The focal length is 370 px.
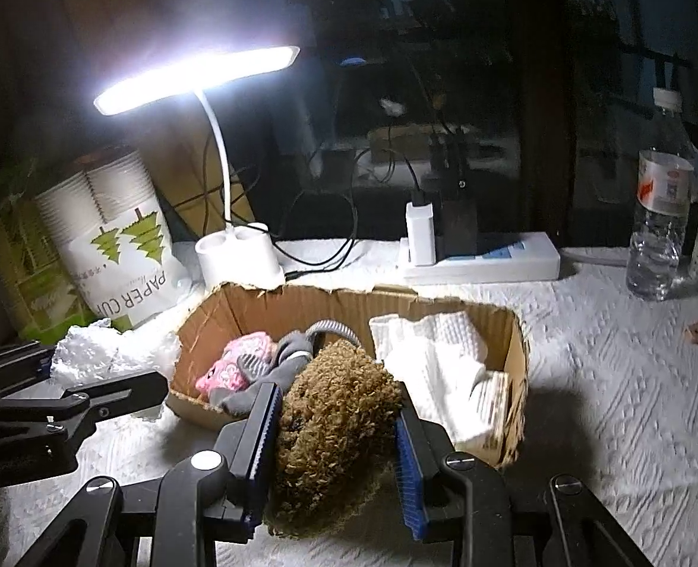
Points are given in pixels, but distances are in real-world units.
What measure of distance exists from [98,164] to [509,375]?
0.46 meters

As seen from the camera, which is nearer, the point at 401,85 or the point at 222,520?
the point at 222,520

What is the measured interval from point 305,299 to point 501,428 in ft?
0.62

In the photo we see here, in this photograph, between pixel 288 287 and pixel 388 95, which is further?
pixel 388 95

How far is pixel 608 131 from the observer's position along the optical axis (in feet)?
1.21

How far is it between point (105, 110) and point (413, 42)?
14.40 inches

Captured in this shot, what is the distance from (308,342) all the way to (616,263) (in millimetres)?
393

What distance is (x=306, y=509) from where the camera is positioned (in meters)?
0.08

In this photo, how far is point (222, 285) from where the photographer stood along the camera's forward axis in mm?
331

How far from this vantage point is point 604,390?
23.9cm

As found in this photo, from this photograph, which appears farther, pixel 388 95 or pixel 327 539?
pixel 388 95

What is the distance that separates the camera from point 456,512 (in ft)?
0.21

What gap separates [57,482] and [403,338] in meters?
0.34

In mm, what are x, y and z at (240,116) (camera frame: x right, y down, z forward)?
(-146, -232, 451)

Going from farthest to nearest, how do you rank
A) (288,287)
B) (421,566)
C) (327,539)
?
(288,287) > (327,539) > (421,566)

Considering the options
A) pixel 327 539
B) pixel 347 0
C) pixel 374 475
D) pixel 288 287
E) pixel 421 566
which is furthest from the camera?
pixel 347 0

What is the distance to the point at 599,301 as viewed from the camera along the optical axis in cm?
32.8

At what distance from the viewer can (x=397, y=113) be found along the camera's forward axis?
42.2cm

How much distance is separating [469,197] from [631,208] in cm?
28.2

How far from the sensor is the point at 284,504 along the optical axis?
8.4 centimetres

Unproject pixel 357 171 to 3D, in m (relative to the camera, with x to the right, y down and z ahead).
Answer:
(0.012, -0.145, 0.460)

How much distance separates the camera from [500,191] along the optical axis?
0.46 meters

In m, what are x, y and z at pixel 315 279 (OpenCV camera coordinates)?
(-0.041, -0.005, 0.455)
